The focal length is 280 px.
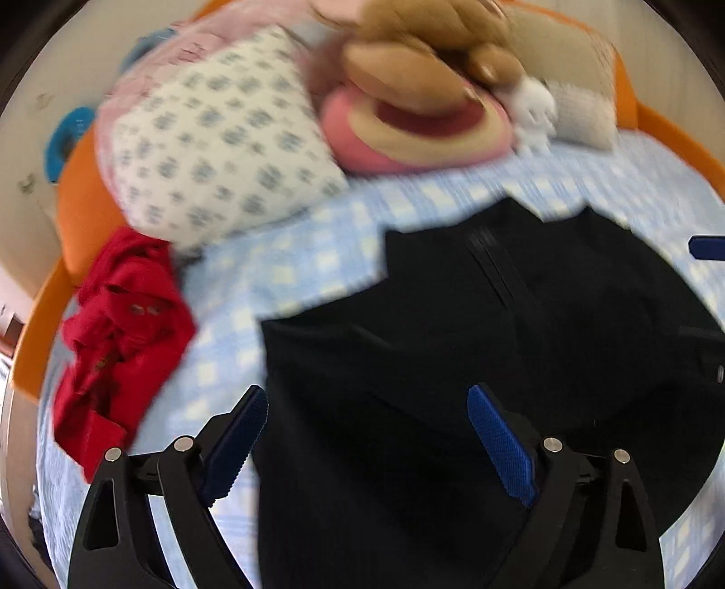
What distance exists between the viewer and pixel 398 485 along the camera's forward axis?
0.164 meters

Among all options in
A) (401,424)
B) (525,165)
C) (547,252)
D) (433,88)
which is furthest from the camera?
(525,165)

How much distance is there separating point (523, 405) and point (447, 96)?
0.387 m

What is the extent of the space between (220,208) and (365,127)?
9.76 inches

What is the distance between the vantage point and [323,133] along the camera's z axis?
391 mm

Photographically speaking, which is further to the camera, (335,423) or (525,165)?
(525,165)

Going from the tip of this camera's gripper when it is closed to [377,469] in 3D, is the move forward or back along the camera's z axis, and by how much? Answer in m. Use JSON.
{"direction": "forward", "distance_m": 0.044}

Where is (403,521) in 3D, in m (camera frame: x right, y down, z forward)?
(0.025, 0.138, 0.146)

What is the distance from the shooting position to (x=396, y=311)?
251 millimetres

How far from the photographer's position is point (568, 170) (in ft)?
1.204

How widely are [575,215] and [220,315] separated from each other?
47.4 centimetres

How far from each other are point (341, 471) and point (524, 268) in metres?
0.240

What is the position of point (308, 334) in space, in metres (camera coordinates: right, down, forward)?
(-0.053, 0.020, 0.257)

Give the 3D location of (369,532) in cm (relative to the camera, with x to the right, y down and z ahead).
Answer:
(0.3, 14.6, 14.4)

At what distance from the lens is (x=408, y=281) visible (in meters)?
0.266

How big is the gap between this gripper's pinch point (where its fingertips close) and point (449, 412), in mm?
88

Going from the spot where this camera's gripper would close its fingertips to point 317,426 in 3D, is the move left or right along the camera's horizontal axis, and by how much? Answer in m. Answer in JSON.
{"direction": "left", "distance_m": 0.037}

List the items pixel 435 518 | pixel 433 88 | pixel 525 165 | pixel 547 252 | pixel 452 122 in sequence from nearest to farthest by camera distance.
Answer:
pixel 435 518, pixel 547 252, pixel 433 88, pixel 452 122, pixel 525 165

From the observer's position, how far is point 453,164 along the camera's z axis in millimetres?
385

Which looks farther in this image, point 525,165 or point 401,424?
point 525,165

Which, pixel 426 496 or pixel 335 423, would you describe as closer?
pixel 426 496

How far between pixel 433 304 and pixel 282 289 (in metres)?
0.173

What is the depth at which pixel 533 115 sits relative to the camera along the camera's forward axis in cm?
35.2

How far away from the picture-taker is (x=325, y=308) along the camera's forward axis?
0.898 feet

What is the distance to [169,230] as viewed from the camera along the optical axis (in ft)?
1.132

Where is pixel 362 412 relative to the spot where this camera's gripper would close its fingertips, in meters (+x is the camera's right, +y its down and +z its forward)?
(-0.002, 0.042, 0.074)

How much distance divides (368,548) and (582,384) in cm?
19.2
